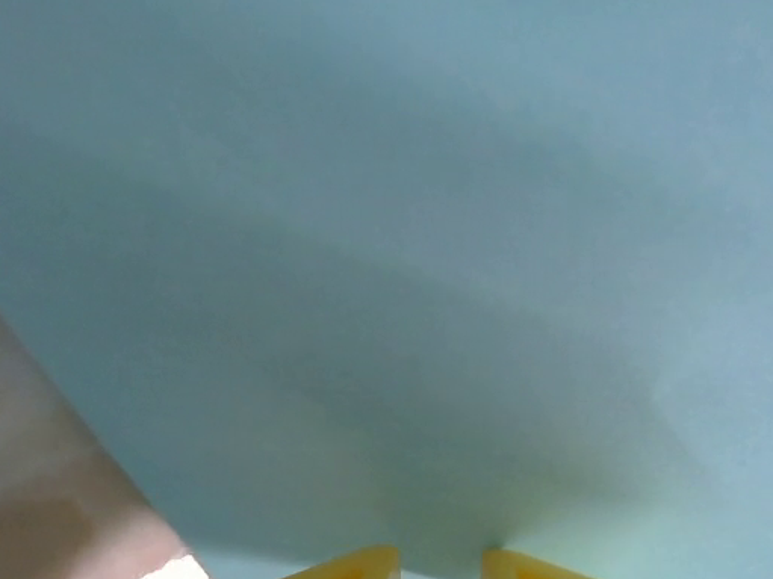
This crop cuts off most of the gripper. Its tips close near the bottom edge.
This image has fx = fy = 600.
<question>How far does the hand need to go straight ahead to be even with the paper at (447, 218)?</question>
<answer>1.2 inches</answer>
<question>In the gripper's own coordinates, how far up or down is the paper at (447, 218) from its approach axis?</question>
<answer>Up: 1.9 inches</answer>
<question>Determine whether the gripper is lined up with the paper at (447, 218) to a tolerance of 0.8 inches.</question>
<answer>No</answer>
